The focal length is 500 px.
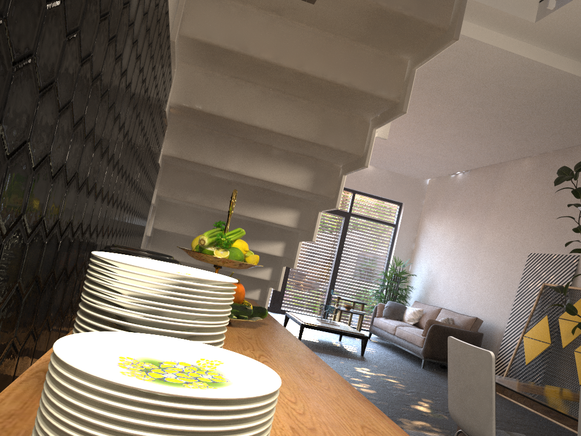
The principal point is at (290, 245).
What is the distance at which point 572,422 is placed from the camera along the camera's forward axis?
7.64 feet

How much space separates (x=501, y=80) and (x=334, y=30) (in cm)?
401

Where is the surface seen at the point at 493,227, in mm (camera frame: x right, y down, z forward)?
(3385, -296, 8385)

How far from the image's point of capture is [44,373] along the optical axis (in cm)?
72

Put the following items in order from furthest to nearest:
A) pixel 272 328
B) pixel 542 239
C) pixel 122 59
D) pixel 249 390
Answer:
pixel 542 239
pixel 272 328
pixel 122 59
pixel 249 390

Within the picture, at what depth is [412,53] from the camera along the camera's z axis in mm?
1879

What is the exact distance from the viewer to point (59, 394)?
1.35ft

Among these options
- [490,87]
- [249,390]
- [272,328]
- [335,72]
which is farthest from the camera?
[490,87]

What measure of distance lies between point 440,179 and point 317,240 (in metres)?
2.88

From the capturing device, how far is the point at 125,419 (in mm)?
387

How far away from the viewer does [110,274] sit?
67 centimetres

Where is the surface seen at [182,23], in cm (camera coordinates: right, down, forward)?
(-38, -78, 176)

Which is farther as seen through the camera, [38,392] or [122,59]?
[122,59]

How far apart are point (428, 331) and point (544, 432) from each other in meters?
2.56

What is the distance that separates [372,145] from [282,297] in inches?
334

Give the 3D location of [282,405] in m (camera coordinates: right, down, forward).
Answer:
(-0.01, 0.26, 0.83)

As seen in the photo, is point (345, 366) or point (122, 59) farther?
point (345, 366)

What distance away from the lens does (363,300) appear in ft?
36.0

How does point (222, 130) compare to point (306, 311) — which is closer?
point (222, 130)

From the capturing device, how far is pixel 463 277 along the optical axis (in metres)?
8.92

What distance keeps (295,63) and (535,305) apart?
6.16 m

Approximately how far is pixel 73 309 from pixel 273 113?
1.39 m

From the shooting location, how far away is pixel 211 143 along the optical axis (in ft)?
7.77
